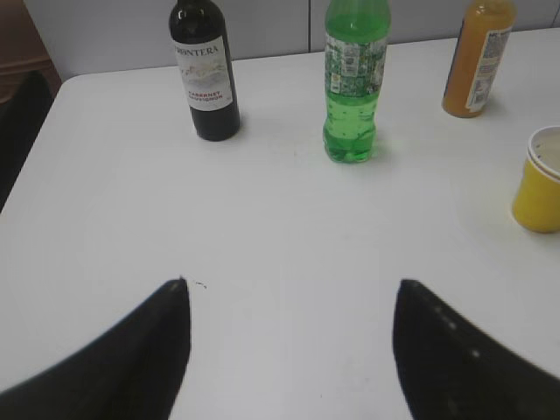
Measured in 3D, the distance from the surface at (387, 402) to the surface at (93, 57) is 618 mm.
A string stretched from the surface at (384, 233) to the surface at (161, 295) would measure 363 mm.
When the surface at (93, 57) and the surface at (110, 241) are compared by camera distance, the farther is the surface at (93, 57).
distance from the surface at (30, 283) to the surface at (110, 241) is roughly 79 mm
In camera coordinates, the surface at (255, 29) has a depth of 659 mm.
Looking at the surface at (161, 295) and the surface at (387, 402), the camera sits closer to the surface at (161, 295).
